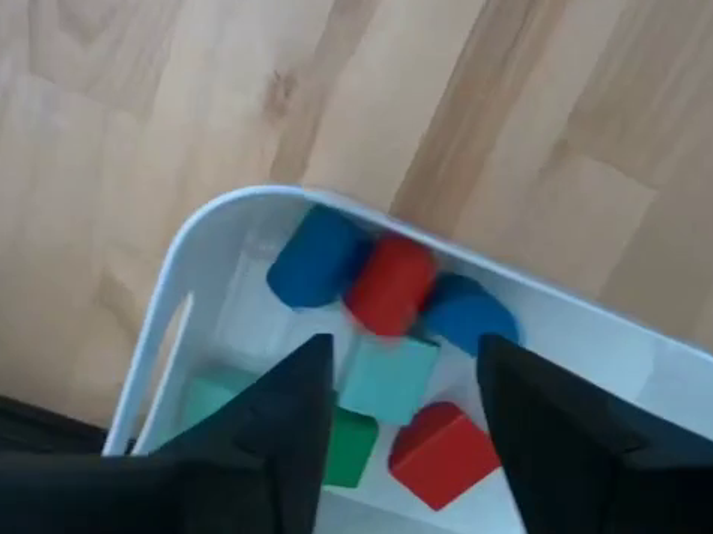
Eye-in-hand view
To push the blue rounded block at (316, 267) closer to the red block at (444, 458), which way in the camera image should the gripper shove it, right or left?
right
Sweeping across the picture rightward, which of the blue rounded block at (316, 267) or the red block at (444, 458) gets touched first?
the blue rounded block
